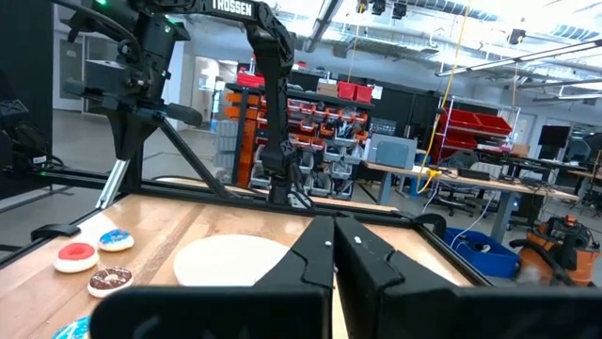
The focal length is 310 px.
Prompt: Could you figure out which of the surface at column 348, row 88 and the surface at column 136, row 211 is farther away?
Response: surface at column 348, row 88

Prompt: Given 6 m, is the surface at column 529, row 176 nearer the camera than that? True or false?
Response: True.

Prompt: So how far away from us is the surface at column 131, row 82 in this picture? Measure in metres. Digits only.
Response: 0.39

Prompt: What's the distance from my viewpoint to the surface at column 24, row 26? Measure in metres. Digits only.
Response: 2.16

Prompt: Find the depth of the surface at column 487, row 239. Measure in metres. Digits only.
Response: 2.54

Prompt: Check whether the distance from the camera to the surface at column 304, row 116 is below 2 m. True or false?
Response: False.

